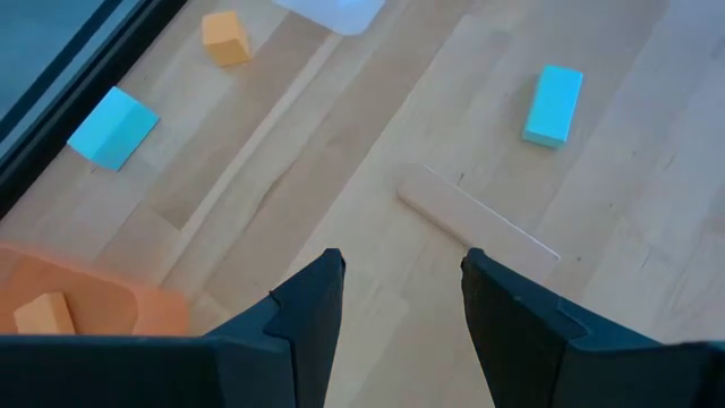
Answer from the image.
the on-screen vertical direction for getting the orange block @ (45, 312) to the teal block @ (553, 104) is up
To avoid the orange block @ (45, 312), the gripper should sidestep right.
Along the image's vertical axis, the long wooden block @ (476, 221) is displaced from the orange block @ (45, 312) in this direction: up.
